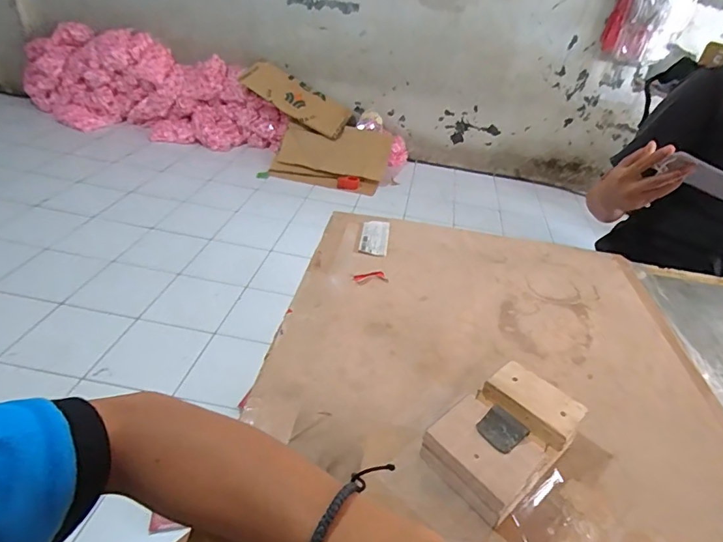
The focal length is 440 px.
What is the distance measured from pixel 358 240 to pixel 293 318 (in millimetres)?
182

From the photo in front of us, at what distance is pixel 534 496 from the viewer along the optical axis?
0.324 meters

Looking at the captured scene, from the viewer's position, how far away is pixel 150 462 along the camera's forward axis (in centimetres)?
29.8

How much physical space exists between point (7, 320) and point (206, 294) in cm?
73.0

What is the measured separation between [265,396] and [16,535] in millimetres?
179

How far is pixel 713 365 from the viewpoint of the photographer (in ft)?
1.569

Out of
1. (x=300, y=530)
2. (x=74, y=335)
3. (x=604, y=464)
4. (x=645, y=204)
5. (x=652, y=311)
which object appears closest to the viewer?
(x=300, y=530)

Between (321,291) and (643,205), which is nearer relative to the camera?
(321,291)

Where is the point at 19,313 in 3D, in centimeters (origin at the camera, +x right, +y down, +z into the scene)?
(-132.1, 16.4, 179.4)

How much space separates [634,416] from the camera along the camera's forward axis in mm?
403

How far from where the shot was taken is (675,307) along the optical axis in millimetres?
565

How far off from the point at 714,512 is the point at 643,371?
0.151 m

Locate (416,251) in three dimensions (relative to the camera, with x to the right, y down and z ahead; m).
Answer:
(0.080, -0.027, 0.620)

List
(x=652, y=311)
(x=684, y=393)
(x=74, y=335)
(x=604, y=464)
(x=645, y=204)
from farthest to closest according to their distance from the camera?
(x=74, y=335) → (x=645, y=204) → (x=652, y=311) → (x=684, y=393) → (x=604, y=464)

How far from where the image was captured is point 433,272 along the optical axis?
1.890ft

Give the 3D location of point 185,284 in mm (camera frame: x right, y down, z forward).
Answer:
(-737, 57, 1904)

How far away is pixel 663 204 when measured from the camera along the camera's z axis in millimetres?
965

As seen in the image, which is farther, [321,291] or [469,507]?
[321,291]

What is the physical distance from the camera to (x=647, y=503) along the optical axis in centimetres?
33.3

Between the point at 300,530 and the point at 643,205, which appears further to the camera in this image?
the point at 643,205

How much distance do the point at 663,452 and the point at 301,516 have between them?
1.061 feet

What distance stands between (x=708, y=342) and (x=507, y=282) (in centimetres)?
25.2

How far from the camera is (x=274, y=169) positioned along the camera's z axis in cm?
286.0
